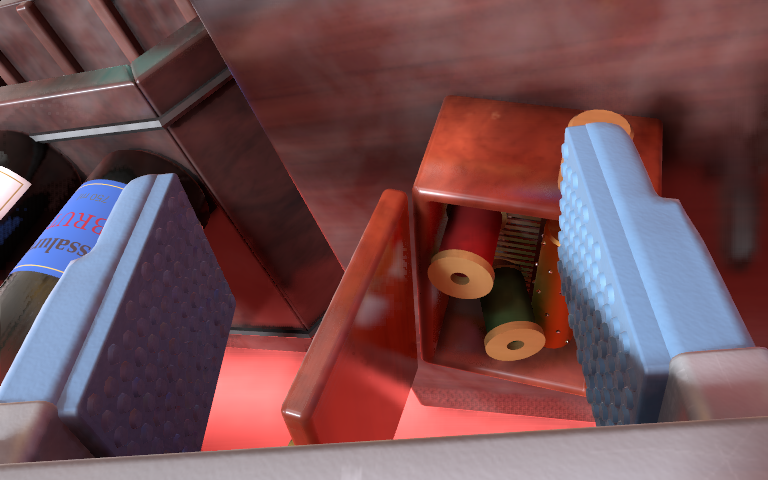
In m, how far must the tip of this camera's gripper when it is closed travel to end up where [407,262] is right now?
0.14

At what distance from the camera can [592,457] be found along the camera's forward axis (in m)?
0.06

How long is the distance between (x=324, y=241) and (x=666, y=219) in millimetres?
453

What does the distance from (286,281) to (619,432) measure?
1.549 ft

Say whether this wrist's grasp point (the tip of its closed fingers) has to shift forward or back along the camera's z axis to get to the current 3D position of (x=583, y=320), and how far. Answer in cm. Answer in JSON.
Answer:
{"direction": "back", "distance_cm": 1.9}

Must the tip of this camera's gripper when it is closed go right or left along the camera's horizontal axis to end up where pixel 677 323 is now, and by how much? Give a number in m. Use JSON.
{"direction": "right", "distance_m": 0.036}

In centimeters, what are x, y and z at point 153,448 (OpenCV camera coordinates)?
(-3.6, 3.3, 10.3)

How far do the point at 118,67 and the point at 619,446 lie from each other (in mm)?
419

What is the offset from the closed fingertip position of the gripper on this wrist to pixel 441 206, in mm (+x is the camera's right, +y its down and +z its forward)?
(26, -11, 150)

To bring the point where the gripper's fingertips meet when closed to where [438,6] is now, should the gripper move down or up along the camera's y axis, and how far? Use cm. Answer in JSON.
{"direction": "up", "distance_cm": 8.7}

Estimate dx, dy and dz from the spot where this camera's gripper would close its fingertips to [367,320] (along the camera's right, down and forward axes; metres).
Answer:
(-0.005, 0.031, 0.095)

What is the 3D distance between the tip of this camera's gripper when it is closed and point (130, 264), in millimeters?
48

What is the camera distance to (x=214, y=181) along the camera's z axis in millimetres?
449

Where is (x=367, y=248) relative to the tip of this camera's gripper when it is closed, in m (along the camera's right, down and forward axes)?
(-0.005, 0.006, 0.096)

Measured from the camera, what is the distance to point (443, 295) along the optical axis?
1.104ft

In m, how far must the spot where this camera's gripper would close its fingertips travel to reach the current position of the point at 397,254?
0.12

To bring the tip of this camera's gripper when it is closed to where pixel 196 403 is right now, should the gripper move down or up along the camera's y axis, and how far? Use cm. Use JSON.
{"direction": "down", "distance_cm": 3.3}

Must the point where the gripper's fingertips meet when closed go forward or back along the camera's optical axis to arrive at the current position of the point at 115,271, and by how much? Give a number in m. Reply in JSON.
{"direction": "back", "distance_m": 0.027}

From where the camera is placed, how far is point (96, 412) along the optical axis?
3.48 inches

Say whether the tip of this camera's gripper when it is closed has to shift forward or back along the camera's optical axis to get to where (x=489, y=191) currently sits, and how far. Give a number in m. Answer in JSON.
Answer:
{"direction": "forward", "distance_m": 0.111}
